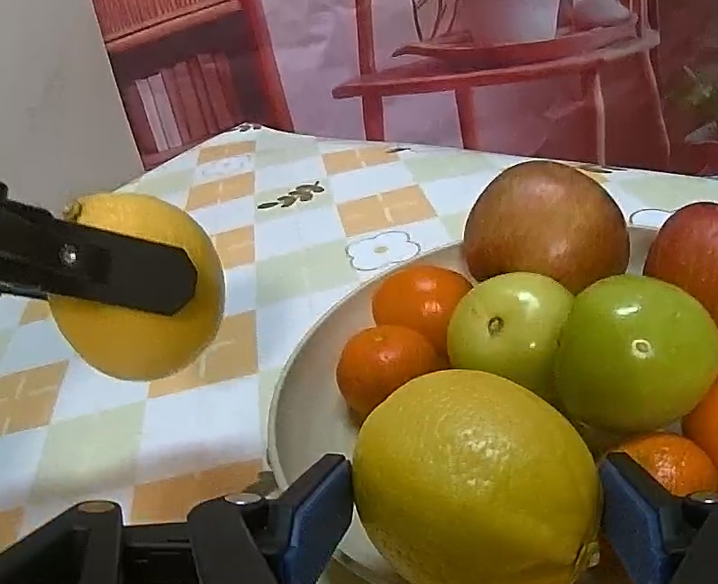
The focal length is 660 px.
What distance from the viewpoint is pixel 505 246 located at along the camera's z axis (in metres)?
0.243

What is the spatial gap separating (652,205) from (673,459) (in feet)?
0.764

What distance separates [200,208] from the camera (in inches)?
19.26

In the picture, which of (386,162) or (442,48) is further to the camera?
(442,48)

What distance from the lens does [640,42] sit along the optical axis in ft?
2.751

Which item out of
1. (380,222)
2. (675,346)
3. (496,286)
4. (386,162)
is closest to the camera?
(675,346)

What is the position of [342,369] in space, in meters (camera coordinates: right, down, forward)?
(-0.006, 0.028, 0.240)

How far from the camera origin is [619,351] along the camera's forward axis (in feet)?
0.546

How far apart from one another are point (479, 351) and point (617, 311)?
0.052 metres

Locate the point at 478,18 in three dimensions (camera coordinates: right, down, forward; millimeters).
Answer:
(146, -354, 812)

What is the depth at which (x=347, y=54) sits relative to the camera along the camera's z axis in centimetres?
82.5

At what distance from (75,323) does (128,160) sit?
1068 mm

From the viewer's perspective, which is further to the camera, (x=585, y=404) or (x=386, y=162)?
(x=386, y=162)

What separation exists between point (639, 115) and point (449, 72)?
291 mm

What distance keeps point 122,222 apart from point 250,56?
688mm

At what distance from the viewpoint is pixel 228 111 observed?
0.839 m

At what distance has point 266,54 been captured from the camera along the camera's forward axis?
2.656 ft

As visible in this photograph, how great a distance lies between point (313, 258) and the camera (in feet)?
1.233

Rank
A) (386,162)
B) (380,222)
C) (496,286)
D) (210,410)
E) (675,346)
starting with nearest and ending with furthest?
(675,346), (496,286), (210,410), (380,222), (386,162)

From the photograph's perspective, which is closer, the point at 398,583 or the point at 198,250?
the point at 398,583

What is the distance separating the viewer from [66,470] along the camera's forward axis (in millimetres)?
266

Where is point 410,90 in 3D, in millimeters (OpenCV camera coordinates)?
(63, -264, 858)
